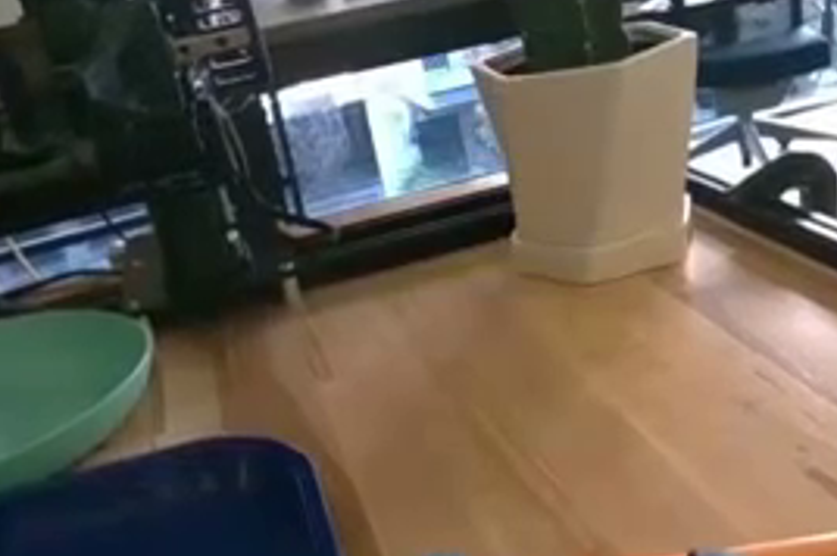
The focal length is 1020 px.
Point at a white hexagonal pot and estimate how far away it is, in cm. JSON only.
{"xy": [591, 123], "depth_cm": 61.4}
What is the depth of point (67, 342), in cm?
66.0
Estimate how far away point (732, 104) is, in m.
3.590
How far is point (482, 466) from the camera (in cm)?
48.8
